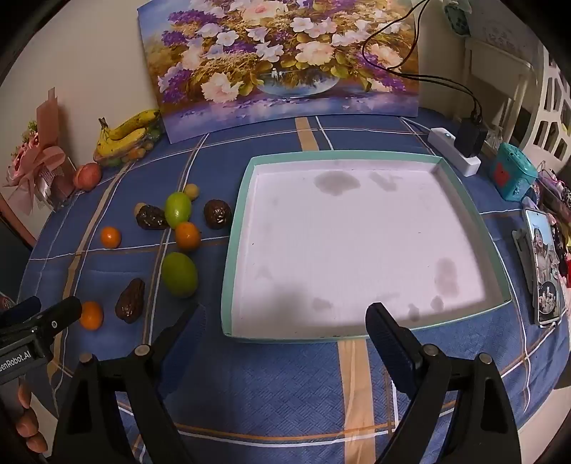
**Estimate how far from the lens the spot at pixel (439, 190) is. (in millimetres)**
Estimated at 249 mm.

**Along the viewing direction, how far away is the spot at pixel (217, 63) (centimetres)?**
Roughly 30.6 cm.

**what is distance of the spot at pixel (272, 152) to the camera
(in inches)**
It's about 12.8 in away.

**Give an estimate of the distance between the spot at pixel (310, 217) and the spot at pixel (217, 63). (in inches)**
~14.6 in

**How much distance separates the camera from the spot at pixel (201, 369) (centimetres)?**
About 16.8 cm from the camera.

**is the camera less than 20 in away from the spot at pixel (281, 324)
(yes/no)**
Yes.

